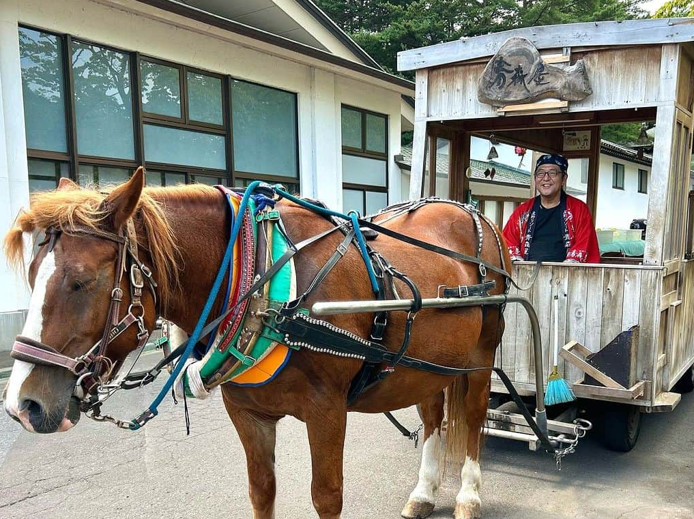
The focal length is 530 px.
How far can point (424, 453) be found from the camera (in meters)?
3.20

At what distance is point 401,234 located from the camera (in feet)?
8.38

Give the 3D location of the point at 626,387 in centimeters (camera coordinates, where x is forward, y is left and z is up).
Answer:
(320, -167, -77)

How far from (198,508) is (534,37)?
11.8 ft

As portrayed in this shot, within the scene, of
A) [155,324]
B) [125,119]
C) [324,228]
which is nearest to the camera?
[155,324]

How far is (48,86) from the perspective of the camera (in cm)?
733

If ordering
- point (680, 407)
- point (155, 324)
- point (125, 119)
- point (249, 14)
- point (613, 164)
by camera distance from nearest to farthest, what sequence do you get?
point (155, 324) → point (680, 407) → point (125, 119) → point (249, 14) → point (613, 164)

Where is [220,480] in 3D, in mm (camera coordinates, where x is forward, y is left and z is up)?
(3464, 814, -1426)

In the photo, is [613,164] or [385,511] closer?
[385,511]

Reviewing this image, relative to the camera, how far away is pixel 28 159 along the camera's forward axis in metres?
7.19

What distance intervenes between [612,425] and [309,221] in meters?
2.81

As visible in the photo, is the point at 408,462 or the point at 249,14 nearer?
the point at 408,462

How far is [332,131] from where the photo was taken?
11.3 metres

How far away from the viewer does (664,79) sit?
10.7 feet

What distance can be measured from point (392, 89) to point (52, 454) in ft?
34.4

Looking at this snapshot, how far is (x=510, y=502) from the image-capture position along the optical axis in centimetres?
319

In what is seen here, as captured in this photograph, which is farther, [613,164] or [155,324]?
[613,164]

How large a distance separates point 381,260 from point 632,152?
6199mm

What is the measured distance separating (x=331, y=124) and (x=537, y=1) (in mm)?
14468

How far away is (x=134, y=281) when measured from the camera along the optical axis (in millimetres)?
1597

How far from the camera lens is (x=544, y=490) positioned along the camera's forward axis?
331 cm

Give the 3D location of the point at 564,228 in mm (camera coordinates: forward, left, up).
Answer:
(4024, -1640, 238)

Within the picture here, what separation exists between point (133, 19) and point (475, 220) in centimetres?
717
